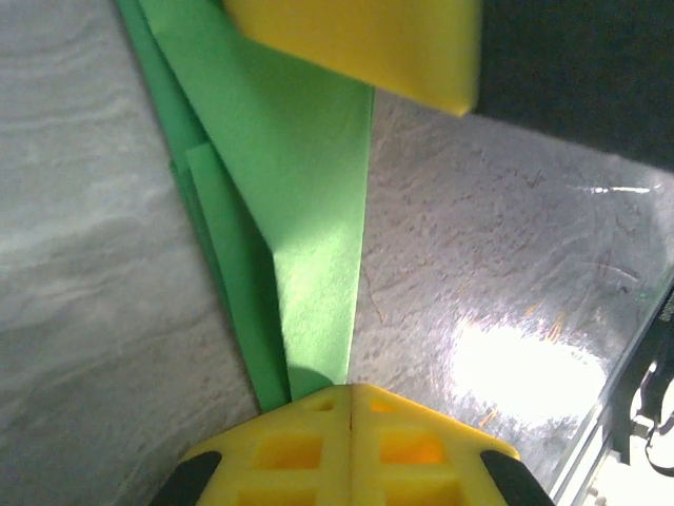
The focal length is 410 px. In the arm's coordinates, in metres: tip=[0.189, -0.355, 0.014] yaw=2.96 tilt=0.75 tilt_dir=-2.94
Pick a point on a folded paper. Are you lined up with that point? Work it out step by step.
Folded paper: at (306, 210)
Where the gripper would land if lowered vertically: (339, 404)
Error right in the picture ≈ -0.010 m
Error up in the picture ≈ 0.045 m
Picture right, in the arm's axes = (cos(yaw), sin(yaw)) = (cos(2.96), sin(2.96)) = (-0.984, 0.181)
Picture up, in the arm's axes = (-sin(yaw), cos(yaw)) = (-0.181, -0.984)
Move = error right × picture right + error up × picture up = -0.010 × (-0.984, 0.181) + 0.045 × (-0.181, -0.984) = (0.002, -0.046) m
Goal = tip + move = (0.189, -0.355) + (0.002, -0.046) = (0.191, -0.401) m
Distance to move = √(0.002² + (-0.046)²) = 0.046 m
Lined up (within 0.02 m)? 0.046 ≥ 0.02, so no
